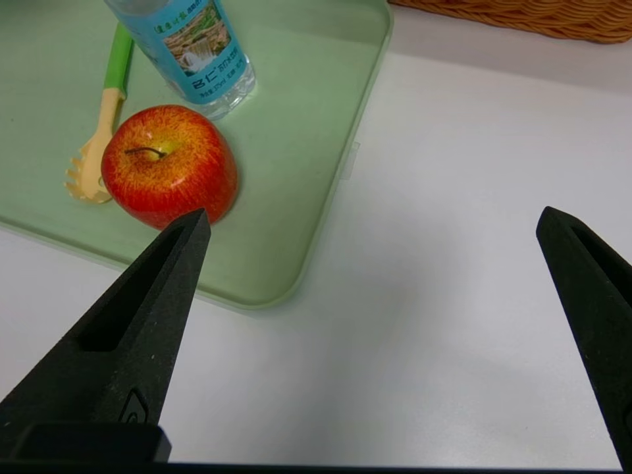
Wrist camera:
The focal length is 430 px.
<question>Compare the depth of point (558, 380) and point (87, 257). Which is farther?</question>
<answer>Point (87, 257)</answer>
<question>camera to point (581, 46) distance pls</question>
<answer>Around 309 mm</answer>
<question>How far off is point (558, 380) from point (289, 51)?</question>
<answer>Around 306 mm</answer>
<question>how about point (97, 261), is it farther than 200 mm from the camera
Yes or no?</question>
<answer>Yes</answer>
